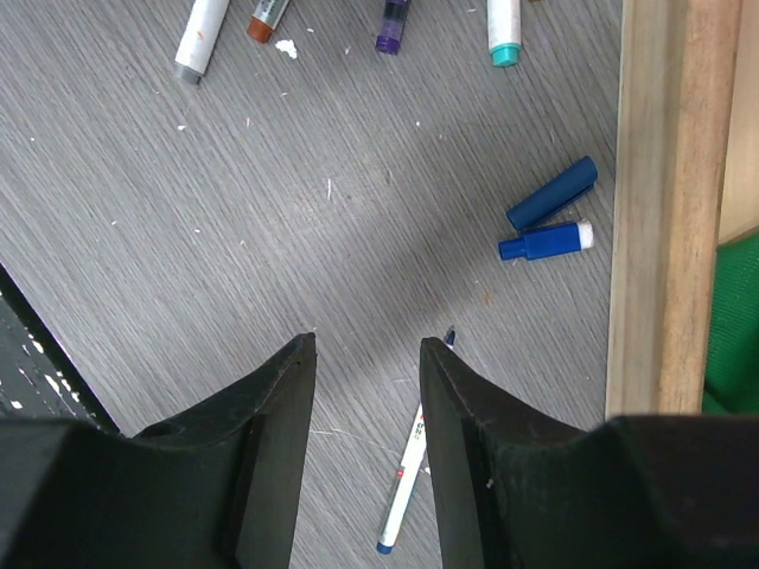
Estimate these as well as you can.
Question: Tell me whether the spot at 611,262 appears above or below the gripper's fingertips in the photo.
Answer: above

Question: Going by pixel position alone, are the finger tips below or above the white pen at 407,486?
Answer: above

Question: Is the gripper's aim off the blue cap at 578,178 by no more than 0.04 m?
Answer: no

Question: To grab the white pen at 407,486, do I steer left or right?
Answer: right

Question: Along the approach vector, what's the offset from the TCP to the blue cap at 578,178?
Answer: 8.4 cm

